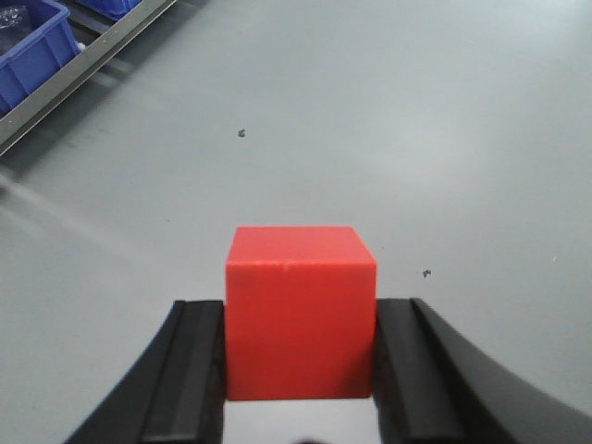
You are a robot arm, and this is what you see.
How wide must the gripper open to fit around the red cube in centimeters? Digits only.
3.3
